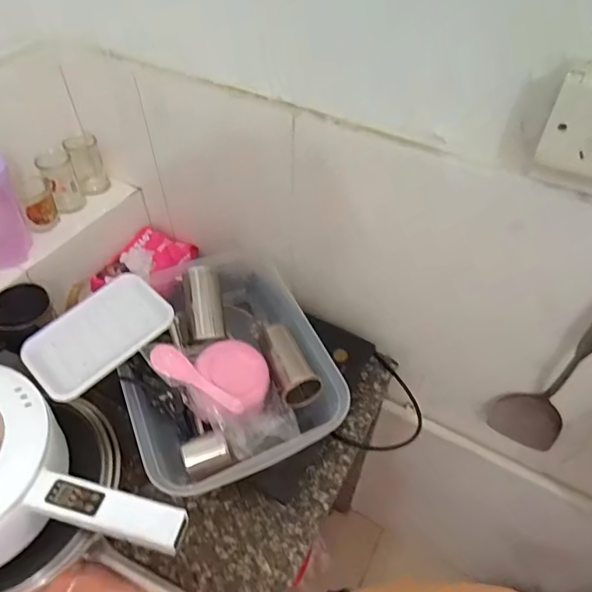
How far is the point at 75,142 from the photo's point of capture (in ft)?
2.597

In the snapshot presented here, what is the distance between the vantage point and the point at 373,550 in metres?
1.417

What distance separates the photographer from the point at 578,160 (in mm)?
425

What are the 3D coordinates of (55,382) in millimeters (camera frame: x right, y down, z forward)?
(-313, 112, 621)

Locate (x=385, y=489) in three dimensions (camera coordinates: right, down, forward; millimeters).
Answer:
(254, 551, 1359)

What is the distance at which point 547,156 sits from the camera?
43.6cm

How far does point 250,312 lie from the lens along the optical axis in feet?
2.649

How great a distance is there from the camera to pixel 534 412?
28.16 inches

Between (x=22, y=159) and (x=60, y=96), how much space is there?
0.118 meters

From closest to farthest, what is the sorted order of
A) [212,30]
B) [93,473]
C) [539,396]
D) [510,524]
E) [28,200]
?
[93,473] → [539,396] → [28,200] → [212,30] → [510,524]

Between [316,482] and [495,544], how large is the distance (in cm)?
83.0

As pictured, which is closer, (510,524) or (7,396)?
(7,396)

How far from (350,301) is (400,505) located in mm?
801

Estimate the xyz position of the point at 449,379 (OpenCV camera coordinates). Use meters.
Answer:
(0.259, 0.141, 0.804)

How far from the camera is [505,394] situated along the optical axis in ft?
2.430

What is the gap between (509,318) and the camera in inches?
26.23

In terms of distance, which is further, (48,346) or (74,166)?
(74,166)

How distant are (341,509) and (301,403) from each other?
0.952 meters

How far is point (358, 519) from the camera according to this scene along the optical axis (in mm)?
1440

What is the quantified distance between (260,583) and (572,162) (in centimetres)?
58.6

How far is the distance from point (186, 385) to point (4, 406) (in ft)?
0.677

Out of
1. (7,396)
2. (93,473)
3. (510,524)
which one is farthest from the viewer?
(510,524)

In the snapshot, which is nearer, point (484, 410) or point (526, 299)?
point (526, 299)
